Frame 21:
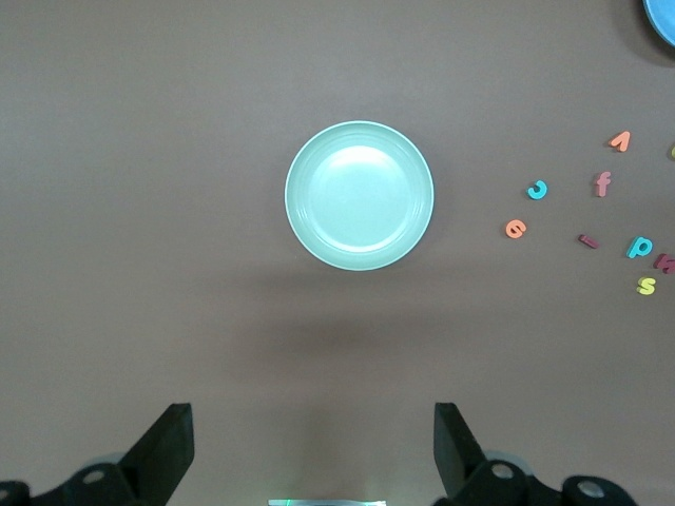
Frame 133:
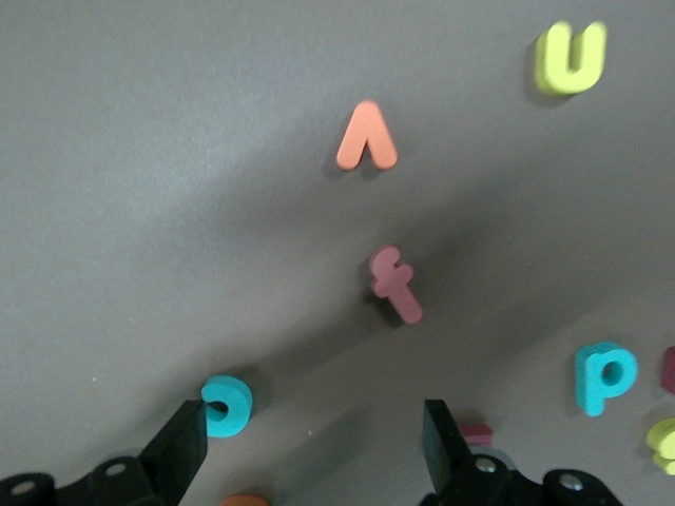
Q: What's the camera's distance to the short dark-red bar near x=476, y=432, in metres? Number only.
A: 0.18
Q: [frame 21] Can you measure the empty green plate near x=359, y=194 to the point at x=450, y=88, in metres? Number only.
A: 0.18
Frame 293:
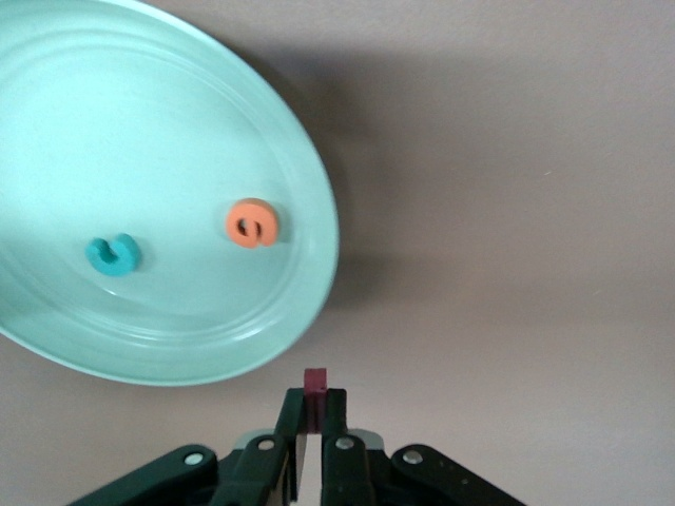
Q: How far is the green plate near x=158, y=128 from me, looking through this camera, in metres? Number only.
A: 0.19
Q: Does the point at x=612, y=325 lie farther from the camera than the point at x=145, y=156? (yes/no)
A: Yes
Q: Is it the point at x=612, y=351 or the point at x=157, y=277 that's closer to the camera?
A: point at x=157, y=277
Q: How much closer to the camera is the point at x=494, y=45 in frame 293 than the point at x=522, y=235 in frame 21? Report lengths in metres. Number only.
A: 0.39
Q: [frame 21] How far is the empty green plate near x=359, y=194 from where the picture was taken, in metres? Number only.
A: 0.56
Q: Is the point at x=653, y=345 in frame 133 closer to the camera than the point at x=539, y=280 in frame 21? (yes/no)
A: Yes
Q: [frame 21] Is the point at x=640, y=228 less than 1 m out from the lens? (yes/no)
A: Yes
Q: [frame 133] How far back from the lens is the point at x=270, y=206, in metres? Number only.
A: 0.16
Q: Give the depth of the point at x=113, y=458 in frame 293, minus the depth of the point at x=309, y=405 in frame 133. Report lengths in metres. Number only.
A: 0.14
